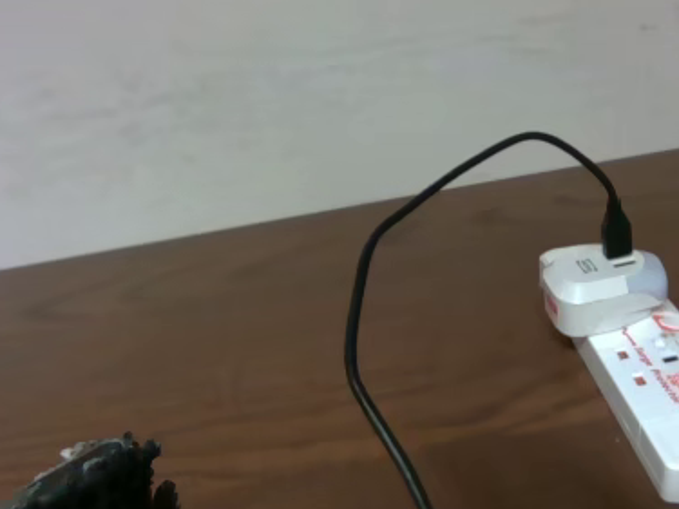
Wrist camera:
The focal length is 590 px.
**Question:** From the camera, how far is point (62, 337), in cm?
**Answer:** Depth: 52.4 centimetres.

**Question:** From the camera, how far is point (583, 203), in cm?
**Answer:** Depth: 52.7 centimetres.

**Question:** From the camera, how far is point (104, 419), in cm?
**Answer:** Depth: 41.4 centimetres.

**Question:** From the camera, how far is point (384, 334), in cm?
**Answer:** Depth: 42.2 centimetres.

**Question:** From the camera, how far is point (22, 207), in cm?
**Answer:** Depth: 64.8 centimetres.

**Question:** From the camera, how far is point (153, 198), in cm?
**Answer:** Depth: 63.8 centimetres.

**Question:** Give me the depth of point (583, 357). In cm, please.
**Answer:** Depth: 33.9 centimetres.

